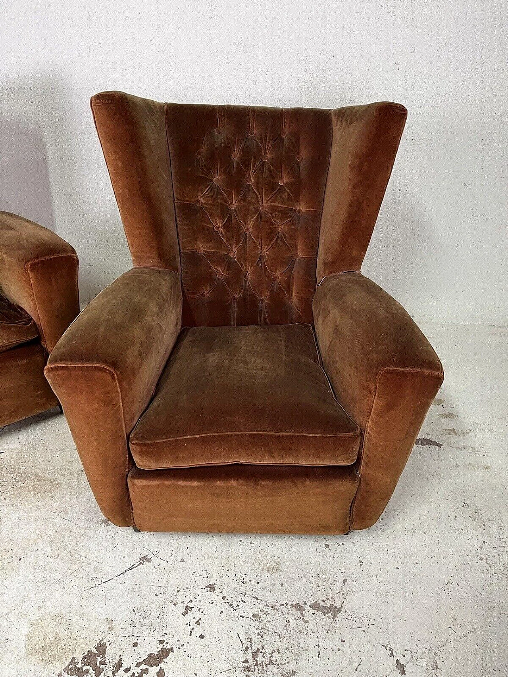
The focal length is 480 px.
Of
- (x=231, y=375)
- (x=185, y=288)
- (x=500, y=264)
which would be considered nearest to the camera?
(x=231, y=375)

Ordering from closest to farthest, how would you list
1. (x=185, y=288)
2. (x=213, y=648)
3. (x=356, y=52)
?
(x=213, y=648), (x=185, y=288), (x=356, y=52)

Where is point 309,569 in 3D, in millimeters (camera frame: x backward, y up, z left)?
(-1194, -578, -138)

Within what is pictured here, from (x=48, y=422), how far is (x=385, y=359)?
125 centimetres

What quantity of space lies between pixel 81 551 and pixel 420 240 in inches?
76.2

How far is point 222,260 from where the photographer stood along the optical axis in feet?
5.24

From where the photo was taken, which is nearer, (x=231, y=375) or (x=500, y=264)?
(x=231, y=375)

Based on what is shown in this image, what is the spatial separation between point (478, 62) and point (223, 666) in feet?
7.48

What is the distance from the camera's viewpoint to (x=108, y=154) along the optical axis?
1.37 m

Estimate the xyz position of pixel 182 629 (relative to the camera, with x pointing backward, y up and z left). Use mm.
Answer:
(-1057, -644, 158)

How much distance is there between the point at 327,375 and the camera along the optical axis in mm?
1313

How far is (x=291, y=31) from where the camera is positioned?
1904 mm

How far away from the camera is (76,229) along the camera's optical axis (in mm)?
2354

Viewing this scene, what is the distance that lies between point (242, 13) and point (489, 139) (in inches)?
46.1

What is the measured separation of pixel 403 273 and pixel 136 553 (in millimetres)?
1787

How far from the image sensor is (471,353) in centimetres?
224

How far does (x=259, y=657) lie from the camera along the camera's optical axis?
39.7 inches

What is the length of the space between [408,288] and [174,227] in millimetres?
1364

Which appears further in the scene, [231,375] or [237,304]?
[237,304]

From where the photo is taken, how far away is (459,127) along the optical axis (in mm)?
2074

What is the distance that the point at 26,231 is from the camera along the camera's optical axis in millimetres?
1549

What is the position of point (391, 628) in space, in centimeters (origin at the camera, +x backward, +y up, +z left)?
(-107, -65, -31)

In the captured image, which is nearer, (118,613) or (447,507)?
(118,613)
